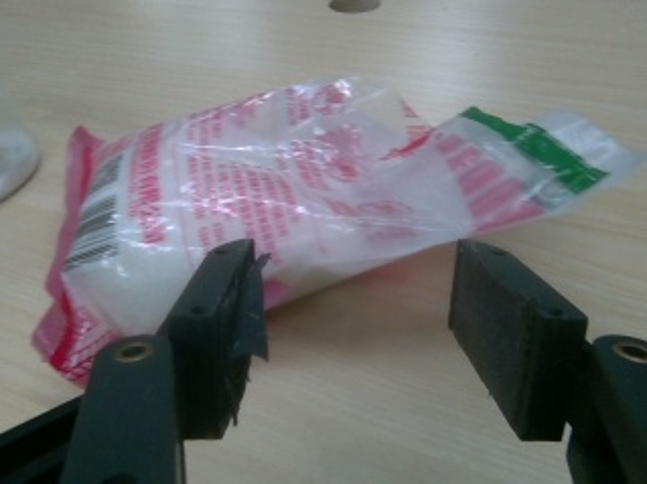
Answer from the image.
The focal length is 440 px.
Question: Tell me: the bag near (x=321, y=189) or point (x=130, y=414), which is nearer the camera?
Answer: point (x=130, y=414)

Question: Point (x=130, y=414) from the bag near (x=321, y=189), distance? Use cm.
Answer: 12.8 centimeters

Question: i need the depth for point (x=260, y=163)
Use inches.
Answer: 7.2 inches

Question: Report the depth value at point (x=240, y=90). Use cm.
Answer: 31.1 centimeters

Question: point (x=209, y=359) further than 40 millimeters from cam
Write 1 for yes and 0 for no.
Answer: 1

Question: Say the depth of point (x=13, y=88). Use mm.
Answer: 339 millimeters

